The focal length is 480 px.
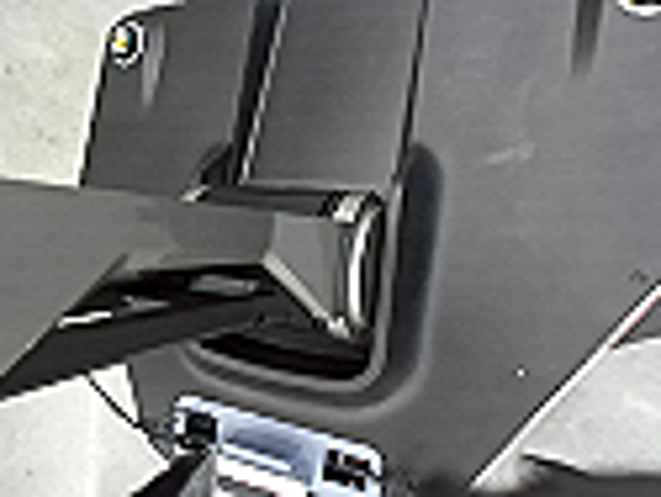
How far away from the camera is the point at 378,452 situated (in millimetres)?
407

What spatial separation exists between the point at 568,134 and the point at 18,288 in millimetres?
389

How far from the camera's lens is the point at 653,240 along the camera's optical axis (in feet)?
1.169

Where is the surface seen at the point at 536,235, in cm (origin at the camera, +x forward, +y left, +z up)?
(38.4, -16.1, 1.0)

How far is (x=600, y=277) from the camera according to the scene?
366mm

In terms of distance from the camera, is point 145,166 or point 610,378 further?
point 610,378

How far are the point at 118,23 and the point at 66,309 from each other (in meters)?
0.557

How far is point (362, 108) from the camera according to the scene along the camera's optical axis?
0.492m

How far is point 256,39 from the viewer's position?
532 millimetres

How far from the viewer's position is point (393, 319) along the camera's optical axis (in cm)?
40.7

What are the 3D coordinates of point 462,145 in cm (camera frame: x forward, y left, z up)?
(41.1, -11.1, 8.8)

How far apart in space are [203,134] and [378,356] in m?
0.314

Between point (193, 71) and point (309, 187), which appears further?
point (193, 71)

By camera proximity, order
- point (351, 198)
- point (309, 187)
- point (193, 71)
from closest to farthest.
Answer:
point (351, 198), point (309, 187), point (193, 71)

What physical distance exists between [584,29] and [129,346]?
1.345 feet

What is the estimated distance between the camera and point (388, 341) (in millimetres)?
394

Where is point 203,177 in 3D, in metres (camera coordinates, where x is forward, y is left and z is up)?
(0.516, 0.139, 0.078)

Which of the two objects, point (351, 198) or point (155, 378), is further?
point (155, 378)

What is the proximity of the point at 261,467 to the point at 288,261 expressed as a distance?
0.236m

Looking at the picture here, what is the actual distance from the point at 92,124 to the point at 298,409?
437 mm

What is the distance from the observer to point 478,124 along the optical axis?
410mm

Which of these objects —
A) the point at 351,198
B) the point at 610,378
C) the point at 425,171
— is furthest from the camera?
the point at 610,378

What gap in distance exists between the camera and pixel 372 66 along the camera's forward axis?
50.0 cm
